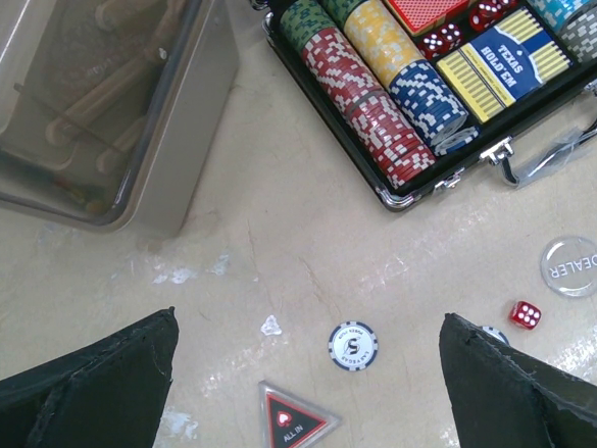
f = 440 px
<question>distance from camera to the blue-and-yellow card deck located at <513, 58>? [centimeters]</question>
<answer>36.1cm.</answer>
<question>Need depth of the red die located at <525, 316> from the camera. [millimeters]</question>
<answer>344mm.</answer>
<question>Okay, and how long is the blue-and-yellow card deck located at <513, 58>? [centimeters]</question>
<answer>9.0cm.</answer>
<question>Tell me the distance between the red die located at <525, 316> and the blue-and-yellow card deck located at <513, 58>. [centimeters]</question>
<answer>21.2cm.</answer>
